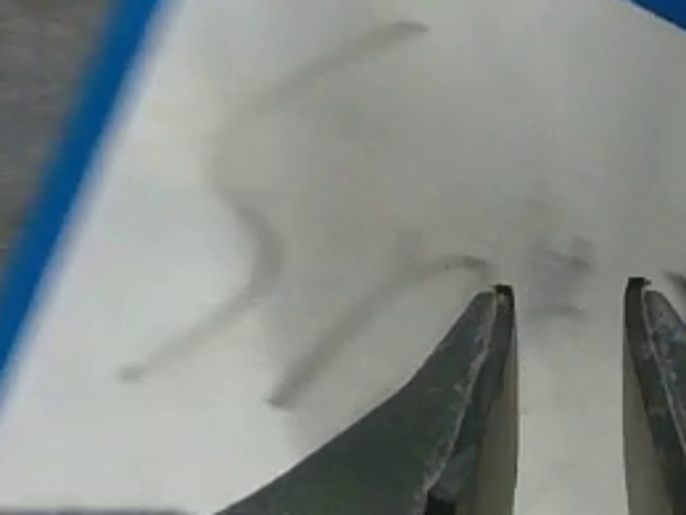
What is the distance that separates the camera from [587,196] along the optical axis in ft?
0.513

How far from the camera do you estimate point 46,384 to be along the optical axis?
0.180 meters

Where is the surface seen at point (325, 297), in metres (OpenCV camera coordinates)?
(-0.002, 0.005, 0.168)

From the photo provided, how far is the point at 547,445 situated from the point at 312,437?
36 millimetres

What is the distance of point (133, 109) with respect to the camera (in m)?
0.157

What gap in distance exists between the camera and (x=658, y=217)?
0.157 m

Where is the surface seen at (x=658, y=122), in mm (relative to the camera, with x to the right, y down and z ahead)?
(43, -18, 150)

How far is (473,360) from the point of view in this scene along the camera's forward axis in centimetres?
11.5

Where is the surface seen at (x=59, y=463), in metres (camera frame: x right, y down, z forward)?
(-0.041, 0.031, 0.187)

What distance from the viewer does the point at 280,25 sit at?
0.148m

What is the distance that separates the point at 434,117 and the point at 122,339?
0.057 meters

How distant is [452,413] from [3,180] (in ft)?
0.672

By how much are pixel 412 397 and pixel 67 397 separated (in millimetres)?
88

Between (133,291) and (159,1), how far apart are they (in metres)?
0.043

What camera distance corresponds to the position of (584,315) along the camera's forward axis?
0.167 meters

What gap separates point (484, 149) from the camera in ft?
0.505

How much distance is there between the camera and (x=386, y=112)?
152mm
